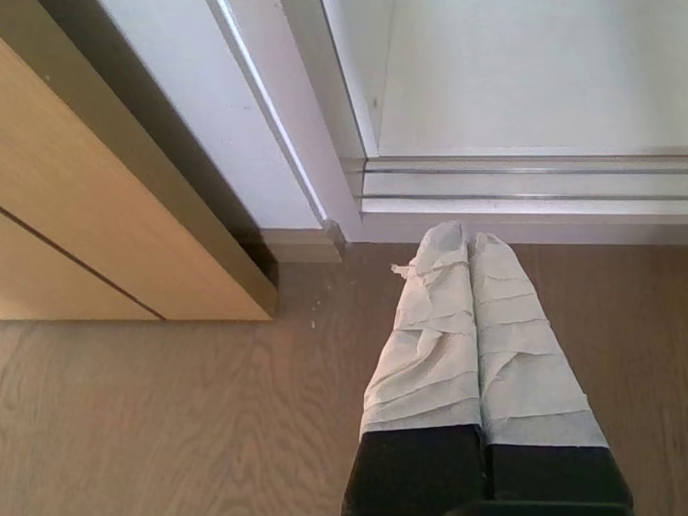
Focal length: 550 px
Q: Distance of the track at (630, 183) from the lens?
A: 0.662 m
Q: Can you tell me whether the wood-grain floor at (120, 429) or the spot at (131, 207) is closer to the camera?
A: the spot at (131, 207)
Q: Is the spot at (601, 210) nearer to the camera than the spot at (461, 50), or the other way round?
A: the spot at (601, 210)
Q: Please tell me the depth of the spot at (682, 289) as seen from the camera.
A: 0.657 m
